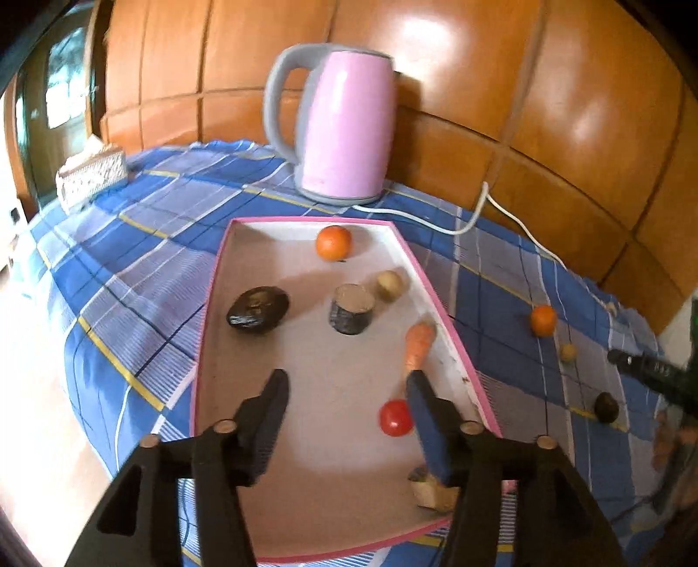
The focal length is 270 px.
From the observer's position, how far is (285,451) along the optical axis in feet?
0.480

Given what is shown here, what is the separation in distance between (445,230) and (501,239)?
140mm

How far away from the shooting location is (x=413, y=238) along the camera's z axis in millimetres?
346

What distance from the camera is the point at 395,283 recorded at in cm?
24.5

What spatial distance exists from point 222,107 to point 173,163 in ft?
0.688

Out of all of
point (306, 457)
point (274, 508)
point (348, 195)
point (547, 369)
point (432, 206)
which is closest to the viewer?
point (274, 508)

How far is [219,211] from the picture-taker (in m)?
0.335

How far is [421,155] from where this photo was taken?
1.504 ft

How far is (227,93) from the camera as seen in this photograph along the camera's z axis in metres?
0.482

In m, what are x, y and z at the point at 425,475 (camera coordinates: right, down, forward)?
(0.046, 0.101, 0.129)

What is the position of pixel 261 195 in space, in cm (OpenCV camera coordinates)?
(-13.1, -16.7, 37.7)

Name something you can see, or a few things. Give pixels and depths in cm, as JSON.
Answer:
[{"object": "pink-rimmed tray", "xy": [209, 301], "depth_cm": 18.3}]

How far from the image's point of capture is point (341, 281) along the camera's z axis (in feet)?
0.862

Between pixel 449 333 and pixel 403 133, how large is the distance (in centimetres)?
42.9

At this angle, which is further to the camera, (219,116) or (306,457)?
(219,116)

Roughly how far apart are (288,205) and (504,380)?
1.147ft

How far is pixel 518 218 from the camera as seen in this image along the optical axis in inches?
17.80

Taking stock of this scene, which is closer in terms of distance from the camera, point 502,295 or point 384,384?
point 384,384
